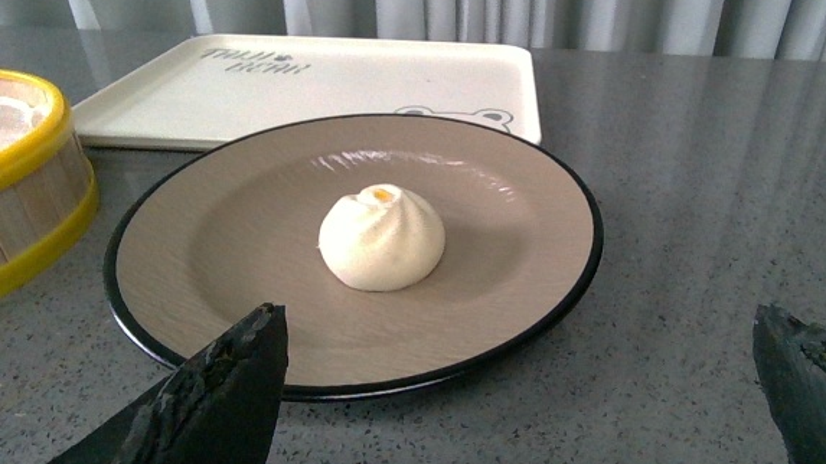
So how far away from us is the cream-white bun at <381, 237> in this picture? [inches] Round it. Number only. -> 10
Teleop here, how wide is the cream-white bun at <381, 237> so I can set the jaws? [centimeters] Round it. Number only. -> 6
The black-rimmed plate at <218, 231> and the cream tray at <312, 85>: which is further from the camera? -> cream tray
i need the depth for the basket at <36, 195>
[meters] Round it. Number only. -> 0.30
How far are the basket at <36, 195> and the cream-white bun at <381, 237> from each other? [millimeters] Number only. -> 197
